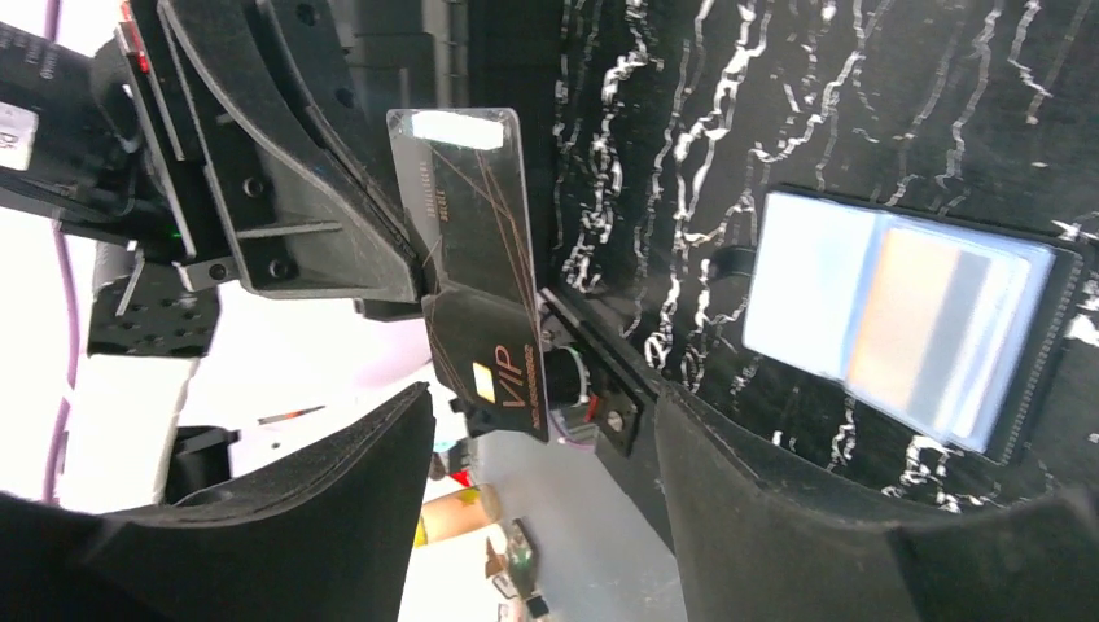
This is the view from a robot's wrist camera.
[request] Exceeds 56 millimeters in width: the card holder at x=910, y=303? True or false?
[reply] True
